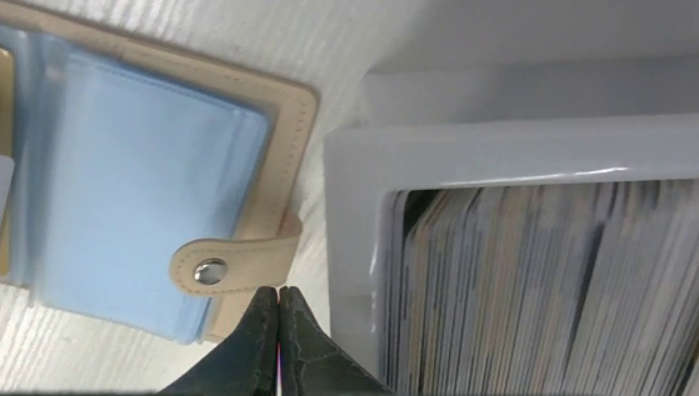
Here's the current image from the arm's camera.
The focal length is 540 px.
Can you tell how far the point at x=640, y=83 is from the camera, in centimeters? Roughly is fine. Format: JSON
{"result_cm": 15}
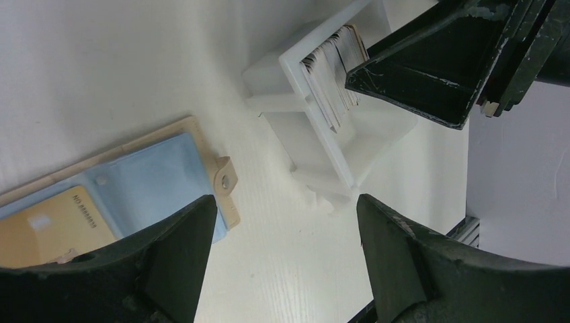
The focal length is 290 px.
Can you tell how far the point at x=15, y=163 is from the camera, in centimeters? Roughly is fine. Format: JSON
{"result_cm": 17}
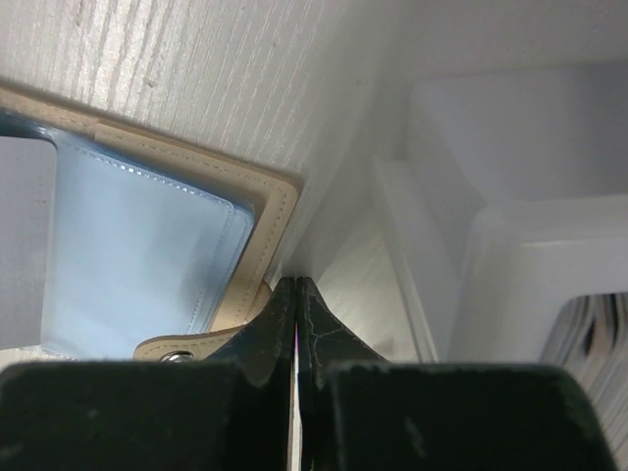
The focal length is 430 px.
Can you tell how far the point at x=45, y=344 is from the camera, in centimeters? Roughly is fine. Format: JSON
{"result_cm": 15}
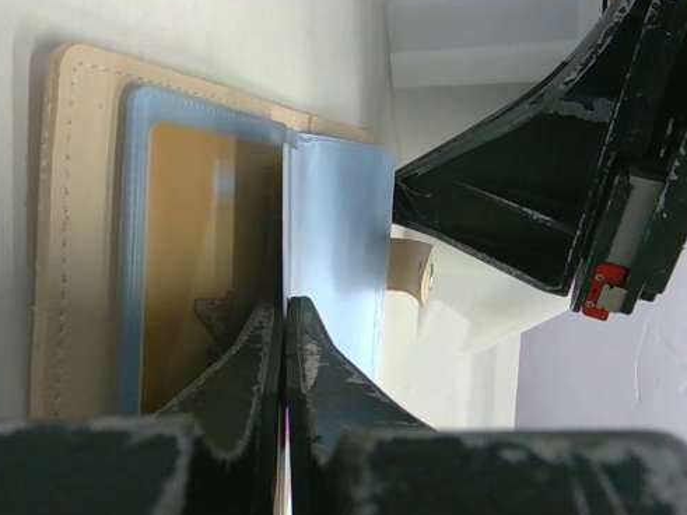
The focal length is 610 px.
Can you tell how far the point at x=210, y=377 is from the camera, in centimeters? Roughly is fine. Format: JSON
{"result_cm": 9}
